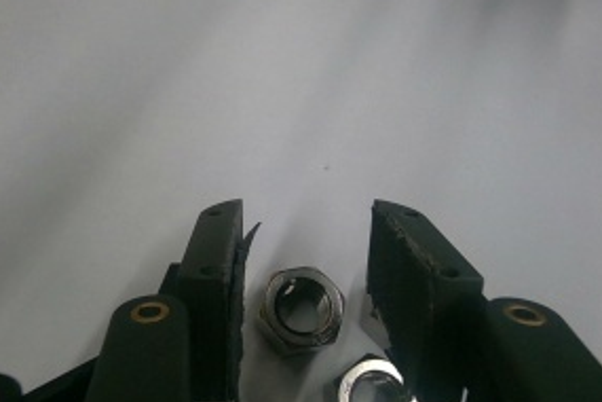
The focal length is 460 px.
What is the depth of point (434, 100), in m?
0.176
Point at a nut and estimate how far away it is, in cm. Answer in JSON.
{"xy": [301, 286], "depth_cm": 12.2}
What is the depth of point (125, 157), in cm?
14.4
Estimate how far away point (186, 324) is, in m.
0.067
